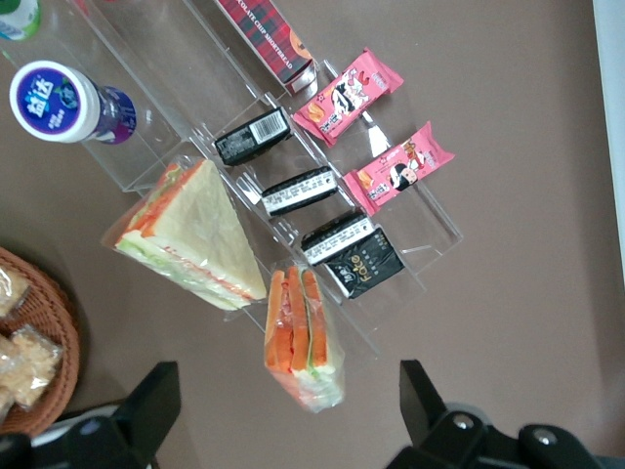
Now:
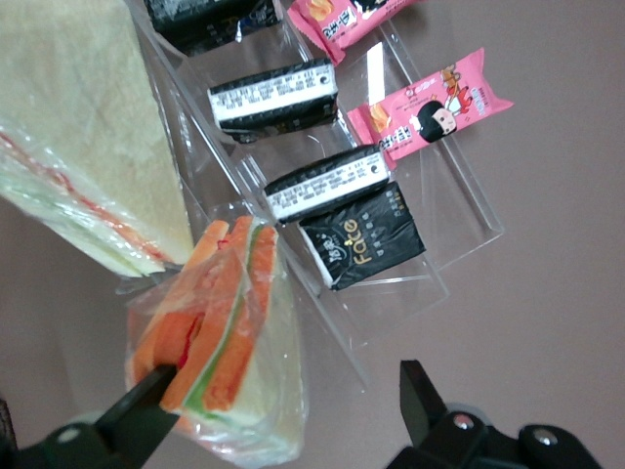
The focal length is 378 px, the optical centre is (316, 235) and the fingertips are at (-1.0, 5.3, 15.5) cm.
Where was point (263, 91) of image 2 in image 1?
[293, 191]
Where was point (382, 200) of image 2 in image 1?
[373, 241]
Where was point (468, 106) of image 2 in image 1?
[423, 164]
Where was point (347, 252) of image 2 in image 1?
[355, 275]
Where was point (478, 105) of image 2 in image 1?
[429, 162]
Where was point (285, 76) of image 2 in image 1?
[305, 181]
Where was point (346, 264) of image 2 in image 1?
[356, 282]
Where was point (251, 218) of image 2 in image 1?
[297, 266]
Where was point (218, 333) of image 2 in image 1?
[305, 334]
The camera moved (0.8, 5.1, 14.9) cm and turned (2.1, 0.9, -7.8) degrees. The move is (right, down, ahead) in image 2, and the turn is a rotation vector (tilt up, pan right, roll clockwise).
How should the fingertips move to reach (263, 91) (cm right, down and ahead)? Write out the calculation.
Match in image 1: (293, 191)
Lens distortion: small
Corrected for the turn = (293, 191) rotated by (-2.1, -0.9, 7.8) degrees = (292, 202)
Shift in y = 202 − 91 = 111 px
Pixels from centre = 202 − 235 = -33 px
Depth = (focal length × move down − pixels from centre × move ahead) / shift = (378 × 5.1 − (-33) × 14.9) / 111 = (1927.8 − (-491.7)) / 111 = 2419.5 / 111 = 21.8 cm
Right of the camera = (x − centre x) × depth / focal length = (263 − 316) × 21.8 / 378 = -3.1 cm
Down from the camera = (y − centre y) × depth / focal length = (91 − 235) × 21.8 / 378 = -8.3 cm
Offset = (right, down, depth) − fingertips = (-3.1, -8.3, 21.8) − (-1.0, 5.3, 15.5) = (-2.1, -13.6, 6.3) cm
Is that point where the fingertips would close? no
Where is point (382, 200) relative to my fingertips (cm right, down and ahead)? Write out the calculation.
Match in image 1: (373, 241)
Lens distortion: small
Corrected for the turn = (373, 241) rotated by (-2.1, -0.9, 7.8) degrees = (365, 262)
Shift in y = 262 − 200 = 62 px
Pixels from centre = 262 − 235 = 27 px
Depth = (focal length × move down − pixels from centre × move ahead) / shift = (378 × 5.1 − 27 × 14.9) / 62 = (1927.8 − 402.3) / 62 = 1525.5 / 62 = 24.6 cm
Right of the camera = (x − centre x) × depth / focal length = (382 − 316) × 24.6 / 378 = 4.3 cm
Down from the camera = (y − centre y) × depth / focal length = (200 − 235) × 24.6 / 378 = -2.3 cm
Offset = (right, down, depth) − fingertips = (4.3, -2.3, 24.6) − (-1.0, 5.3, 15.5) = (5.3, -7.6, 9.1) cm
Is that point where the fingertips would close? no
